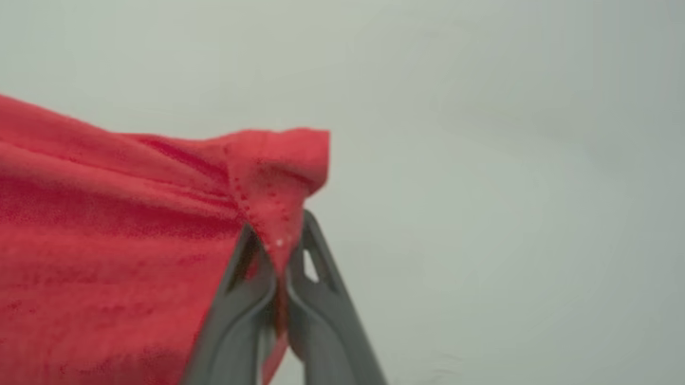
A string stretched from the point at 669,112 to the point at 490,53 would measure 0.213 m.
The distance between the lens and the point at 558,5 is 0.518 m.
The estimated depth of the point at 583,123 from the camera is 0.546 m.
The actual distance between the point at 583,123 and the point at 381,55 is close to 0.236 m.
